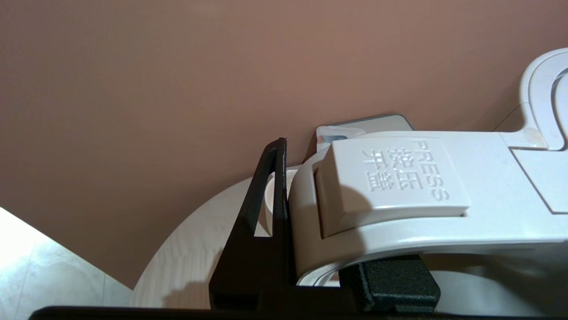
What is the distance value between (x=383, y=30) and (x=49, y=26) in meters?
0.392

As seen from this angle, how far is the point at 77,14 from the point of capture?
0.924 ft

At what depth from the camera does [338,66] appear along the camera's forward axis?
1.395ft

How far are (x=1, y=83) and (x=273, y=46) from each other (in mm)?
305

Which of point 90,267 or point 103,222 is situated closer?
point 103,222

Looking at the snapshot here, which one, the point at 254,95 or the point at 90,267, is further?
the point at 90,267

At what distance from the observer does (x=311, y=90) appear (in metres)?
0.446

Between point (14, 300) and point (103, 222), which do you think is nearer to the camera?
point (103, 222)

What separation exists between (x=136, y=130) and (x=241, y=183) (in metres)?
0.218

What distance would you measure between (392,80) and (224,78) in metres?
0.280

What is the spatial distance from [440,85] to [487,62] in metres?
0.090

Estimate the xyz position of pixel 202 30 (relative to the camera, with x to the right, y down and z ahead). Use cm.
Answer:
(-9.4, -15.3, 32.9)

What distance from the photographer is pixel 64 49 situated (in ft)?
0.991

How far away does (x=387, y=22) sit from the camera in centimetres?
39.4

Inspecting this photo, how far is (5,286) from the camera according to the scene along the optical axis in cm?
116.5

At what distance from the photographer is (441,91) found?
546mm

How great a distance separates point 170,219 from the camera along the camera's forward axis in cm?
60.9

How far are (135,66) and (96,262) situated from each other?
0.549 m

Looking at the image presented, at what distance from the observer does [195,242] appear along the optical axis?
1.577 ft

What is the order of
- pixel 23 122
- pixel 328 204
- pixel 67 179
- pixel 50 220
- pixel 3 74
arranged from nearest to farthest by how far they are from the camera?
pixel 328 204
pixel 3 74
pixel 23 122
pixel 67 179
pixel 50 220

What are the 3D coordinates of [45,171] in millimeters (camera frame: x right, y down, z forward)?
(-350, 11, 418)

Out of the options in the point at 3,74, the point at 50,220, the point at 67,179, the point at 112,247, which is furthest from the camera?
the point at 112,247

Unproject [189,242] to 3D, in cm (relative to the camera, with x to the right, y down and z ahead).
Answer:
(-15.9, 13.0, 48.1)
